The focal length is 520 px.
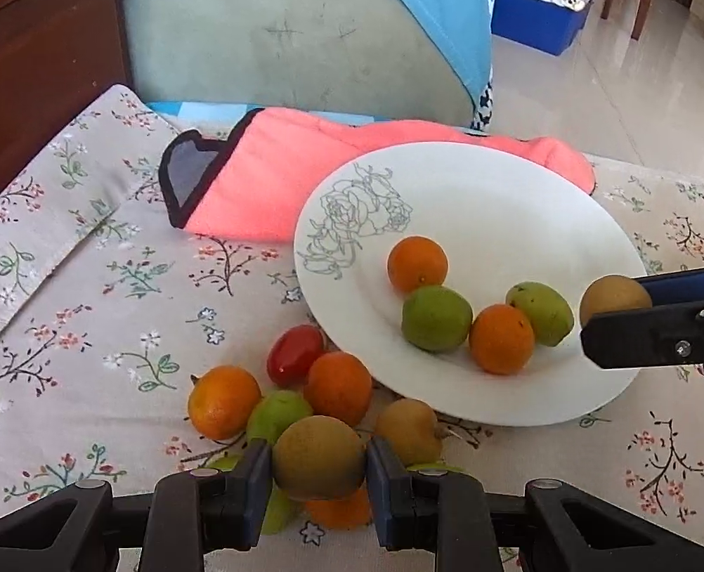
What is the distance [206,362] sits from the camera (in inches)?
9.27

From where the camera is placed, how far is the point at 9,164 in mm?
282

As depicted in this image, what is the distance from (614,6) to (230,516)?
3.014 metres

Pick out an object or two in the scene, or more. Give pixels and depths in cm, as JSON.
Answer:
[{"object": "brown-green fruit", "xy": [319, 457], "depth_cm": 14.1}, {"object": "folded cloth", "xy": [265, 175], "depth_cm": 31.0}, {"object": "plate", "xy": [498, 218], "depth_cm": 31.6}]

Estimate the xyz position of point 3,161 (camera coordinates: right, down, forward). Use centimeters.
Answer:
(-22.0, -8.4, 27.5)

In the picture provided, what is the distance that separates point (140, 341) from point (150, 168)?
173mm

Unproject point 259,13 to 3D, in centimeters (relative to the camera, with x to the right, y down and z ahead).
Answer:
(-7.3, -22.8, 39.0)

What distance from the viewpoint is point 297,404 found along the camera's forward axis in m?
0.194

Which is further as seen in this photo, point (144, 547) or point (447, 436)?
point (447, 436)

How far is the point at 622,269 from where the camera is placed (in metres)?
0.284

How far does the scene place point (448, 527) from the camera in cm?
8.2

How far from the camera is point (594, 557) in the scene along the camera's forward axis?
0.209 ft

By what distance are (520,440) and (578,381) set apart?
4.3 centimetres

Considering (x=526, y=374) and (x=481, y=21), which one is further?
(x=481, y=21)

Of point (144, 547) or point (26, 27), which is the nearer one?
point (144, 547)

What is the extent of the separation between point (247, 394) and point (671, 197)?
0.390 metres

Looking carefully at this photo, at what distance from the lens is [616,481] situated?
204 mm

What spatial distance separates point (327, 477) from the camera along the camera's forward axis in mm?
139
